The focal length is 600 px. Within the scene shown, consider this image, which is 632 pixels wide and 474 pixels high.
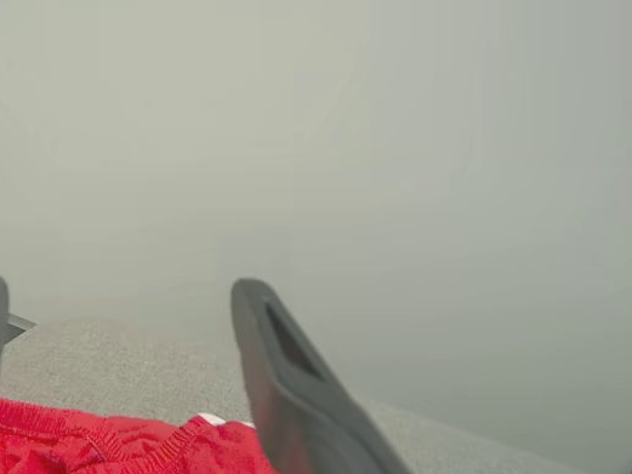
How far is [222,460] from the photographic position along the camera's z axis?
0.933 ft

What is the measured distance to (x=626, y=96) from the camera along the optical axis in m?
0.627

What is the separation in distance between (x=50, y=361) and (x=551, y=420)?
0.588m

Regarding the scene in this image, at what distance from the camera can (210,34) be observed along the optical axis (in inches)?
25.24

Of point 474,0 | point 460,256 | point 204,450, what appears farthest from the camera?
point 460,256

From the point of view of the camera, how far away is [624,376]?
2.410 feet

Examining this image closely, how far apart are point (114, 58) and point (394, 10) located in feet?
0.989

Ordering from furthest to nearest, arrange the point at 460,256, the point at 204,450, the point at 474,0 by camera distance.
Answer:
1. the point at 460,256
2. the point at 474,0
3. the point at 204,450

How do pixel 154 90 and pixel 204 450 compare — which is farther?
pixel 154 90

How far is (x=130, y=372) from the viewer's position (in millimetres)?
420

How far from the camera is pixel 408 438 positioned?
0.451 metres

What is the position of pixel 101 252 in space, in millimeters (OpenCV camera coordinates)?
(-284, 21, 766)

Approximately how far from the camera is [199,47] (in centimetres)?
64.7

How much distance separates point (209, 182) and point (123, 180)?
0.372 feet

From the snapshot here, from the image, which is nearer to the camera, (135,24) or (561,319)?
(135,24)

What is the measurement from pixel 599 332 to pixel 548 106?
0.249m

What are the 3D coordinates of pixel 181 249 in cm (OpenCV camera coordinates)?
(-16.7, 1.6, 74.7)

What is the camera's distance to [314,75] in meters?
0.647

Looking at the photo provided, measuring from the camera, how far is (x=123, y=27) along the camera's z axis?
0.646 metres

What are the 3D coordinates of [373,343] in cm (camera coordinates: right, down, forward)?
(6.5, 13.0, 76.1)

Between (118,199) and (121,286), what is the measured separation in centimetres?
12.9

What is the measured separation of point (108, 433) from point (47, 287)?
22.90 inches
